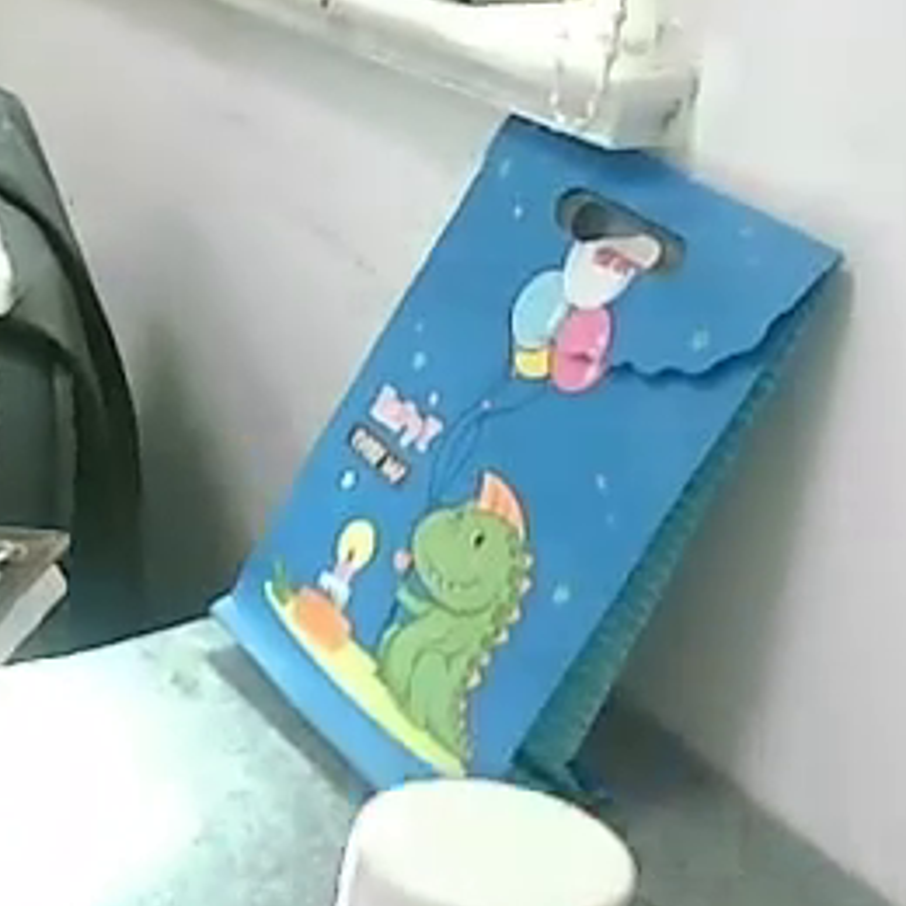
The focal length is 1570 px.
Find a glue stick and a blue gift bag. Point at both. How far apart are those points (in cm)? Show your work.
Glue stick: pixel (479, 897), depth ≈ 11.5 cm
Blue gift bag: pixel (517, 475), depth ≈ 60.4 cm
Difference in the image plane ≈ 8.7 cm
Depth difference = 60.4 - 11.5 = 48.9 cm
Straight-line distance = √(difference in the image plane² + depth difference²) = √(8.7² + 48.9²) = 49.7 cm
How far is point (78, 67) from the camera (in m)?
0.91
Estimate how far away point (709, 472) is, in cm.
56.4
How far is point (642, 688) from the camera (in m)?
0.69
